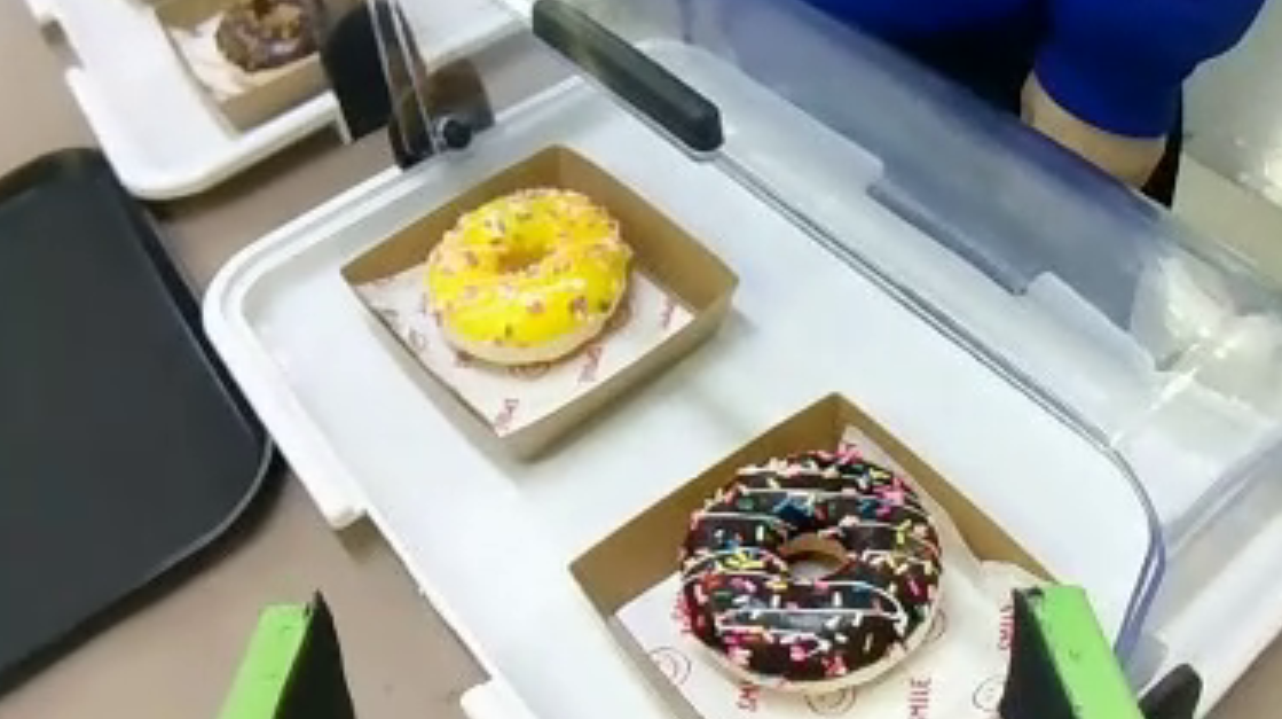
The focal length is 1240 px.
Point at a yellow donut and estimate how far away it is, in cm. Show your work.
Location: (527, 280)
Edge pixels: (442, 322), (620, 232)
Span in the image = √((620 - 442)² + (322 - 232)²) = 199 px
True span ≈ 9.0 cm
Depth = focal length × true span / span in the image = 1240 × 9.0 / 199 = 56.1 cm
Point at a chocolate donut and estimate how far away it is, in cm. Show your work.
Location: (778, 631)
Edge pixels: (682, 569), (940, 569)
Span in the image = 940 - 682 = 258 px
True span ≈ 9.2 cm
Depth = focal length × true span / span in the image = 1240 × 9.2 / 258 = 44.2 cm
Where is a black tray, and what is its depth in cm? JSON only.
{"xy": [15, 442], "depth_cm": 53.3}
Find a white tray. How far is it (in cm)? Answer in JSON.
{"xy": [170, 149], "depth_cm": 68.2}
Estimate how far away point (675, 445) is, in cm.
51.4
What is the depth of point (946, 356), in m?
0.539
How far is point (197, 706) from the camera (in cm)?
43.2
